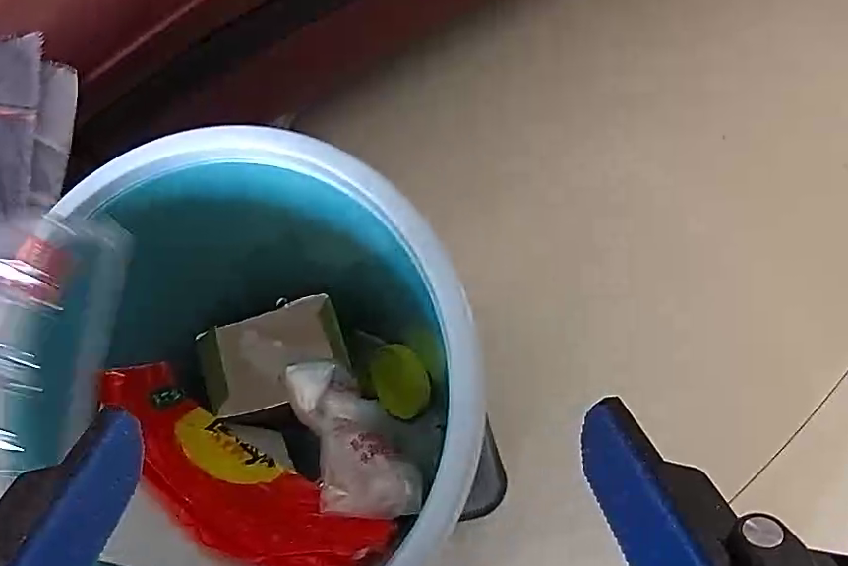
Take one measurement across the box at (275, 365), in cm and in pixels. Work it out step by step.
Real span ~ 9.4 cm
Edge pixels: (207, 389), (344, 342)
Span in pixels = sqrt((344 - 207)**2 + (389 - 342)**2) = 145 px
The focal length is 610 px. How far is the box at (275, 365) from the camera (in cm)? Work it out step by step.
Depth = focal length * real span / span in pixels = 610 * 9.4 / 145 = 39.5 cm
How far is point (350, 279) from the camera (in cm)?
34.7
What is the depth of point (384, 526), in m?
0.29
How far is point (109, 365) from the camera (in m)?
0.33
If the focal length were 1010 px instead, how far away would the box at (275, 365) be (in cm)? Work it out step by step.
Depth = focal length * real span / span in pixels = 1010 * 9.4 / 145 = 65.5 cm
